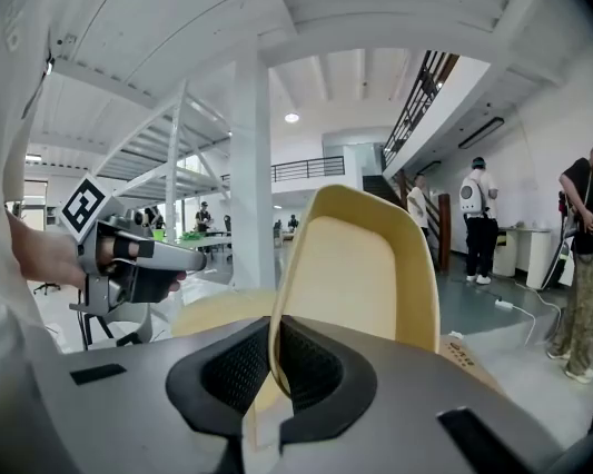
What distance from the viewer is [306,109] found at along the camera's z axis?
5.808m

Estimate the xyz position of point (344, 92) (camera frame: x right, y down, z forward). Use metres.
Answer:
(1.939, -5.512, 5.175)

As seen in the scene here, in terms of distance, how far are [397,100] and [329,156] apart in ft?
12.251

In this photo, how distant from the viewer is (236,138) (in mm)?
1080

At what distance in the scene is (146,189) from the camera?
40.58 inches

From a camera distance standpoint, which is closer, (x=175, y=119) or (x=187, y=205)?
(x=175, y=119)

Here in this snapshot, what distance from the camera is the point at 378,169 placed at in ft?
19.501

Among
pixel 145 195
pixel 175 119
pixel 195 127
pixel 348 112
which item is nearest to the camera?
pixel 175 119

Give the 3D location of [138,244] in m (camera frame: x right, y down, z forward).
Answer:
(-0.162, 0.009, 0.132)

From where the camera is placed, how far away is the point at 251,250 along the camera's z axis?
1108 mm

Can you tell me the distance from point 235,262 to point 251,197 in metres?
0.476

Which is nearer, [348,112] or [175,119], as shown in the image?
[175,119]

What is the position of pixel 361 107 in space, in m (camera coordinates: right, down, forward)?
(2.604, -5.021, 5.395)

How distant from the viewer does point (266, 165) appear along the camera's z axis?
1200 mm

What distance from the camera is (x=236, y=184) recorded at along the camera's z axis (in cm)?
110.5

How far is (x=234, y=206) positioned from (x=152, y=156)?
113.6cm

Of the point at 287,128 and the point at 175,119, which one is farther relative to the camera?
the point at 287,128

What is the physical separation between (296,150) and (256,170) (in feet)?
19.253

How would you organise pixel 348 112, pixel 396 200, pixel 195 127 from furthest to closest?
pixel 348 112 > pixel 396 200 > pixel 195 127

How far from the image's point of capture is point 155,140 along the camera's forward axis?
3.304ft

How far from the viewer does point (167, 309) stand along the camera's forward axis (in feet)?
2.806

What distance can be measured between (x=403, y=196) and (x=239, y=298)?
16.841 feet

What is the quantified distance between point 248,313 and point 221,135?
4.441ft
